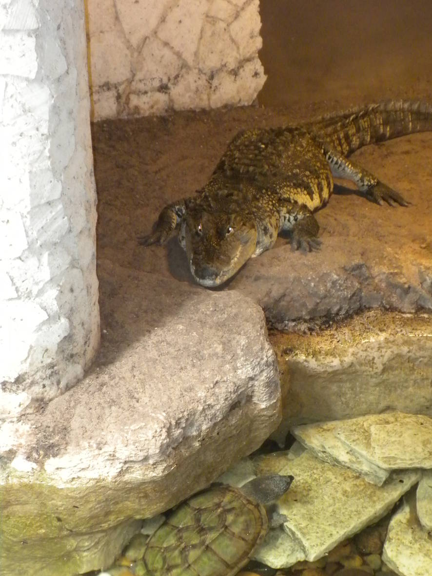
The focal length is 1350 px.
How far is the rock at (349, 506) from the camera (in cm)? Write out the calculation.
Opposite edges: (301, 549), (419, 473)
Physical span ≈ 23.7 cm
Apparent span = √((419 − 301)² + (549 − 473)²) = 140 px
Depth = focal length × physical span / apparent span = 1350 × 23.7 / 140 = 228.5 cm
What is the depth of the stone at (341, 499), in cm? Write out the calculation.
Opposite edges: (281, 474), (420, 475)
Physical span ≈ 23.4 cm
Apparent span = √((420 − 281)² + (475 − 474)²) = 139 px
Depth = focal length × physical span / apparent span = 1350 × 23.4 / 139 = 227.3 cm
